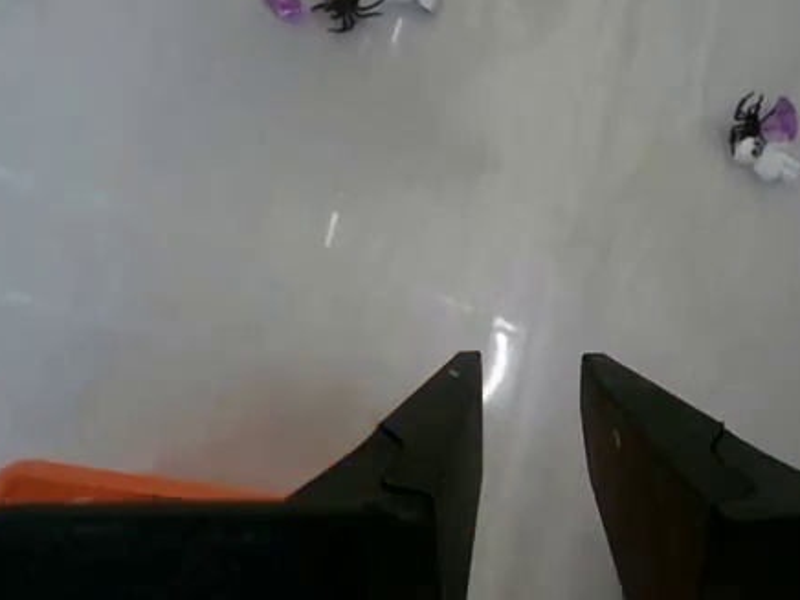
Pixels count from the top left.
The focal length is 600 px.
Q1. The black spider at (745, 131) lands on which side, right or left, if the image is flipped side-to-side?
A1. Left.

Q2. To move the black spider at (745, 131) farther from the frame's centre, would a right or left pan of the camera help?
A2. Left.

